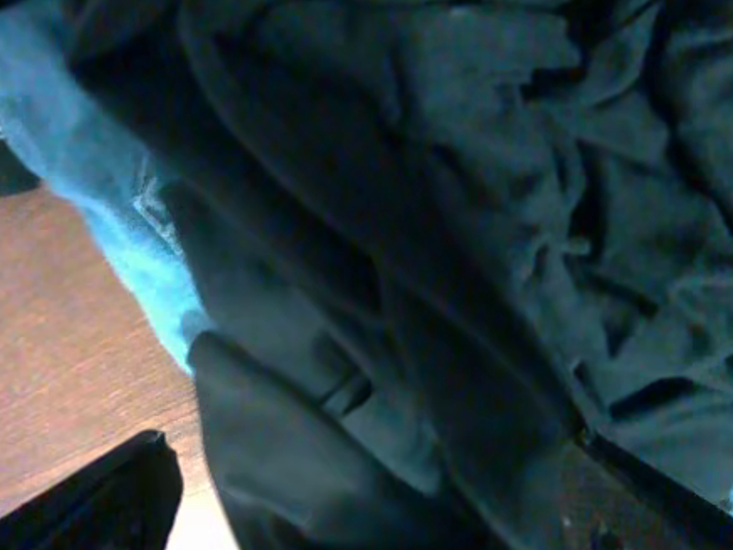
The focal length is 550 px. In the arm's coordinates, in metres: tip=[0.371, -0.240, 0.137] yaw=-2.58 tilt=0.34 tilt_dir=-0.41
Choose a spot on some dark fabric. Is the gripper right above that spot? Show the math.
Dark fabric: pixel (532, 198)
Where the gripper would land: (402, 368)
Offset right in the picture ≈ 0.030 m
Offset up in the picture ≈ 0.045 m
Picture right, in the arm's axes = (cos(yaw), sin(yaw)) = (cos(-2.58), sin(-2.58)) = (-0.846, -0.533)
Picture up, in the arm's axes = (-sin(yaw), cos(yaw)) = (0.533, -0.846)
Move = offset right · picture right + offset up · picture up = 0.030 · (-0.846, -0.533) + 0.045 · (0.533, -0.846) = (-0.001, -0.054) m
Goal = tip + move = (0.371, -0.240) + (-0.001, -0.054) = (0.370, -0.294) m
Length of the move = √((-0.001)² + (-0.054)²) = 0.054 m
Lined up (within 0.02 m)? 0.054 ≥ 0.02, so no
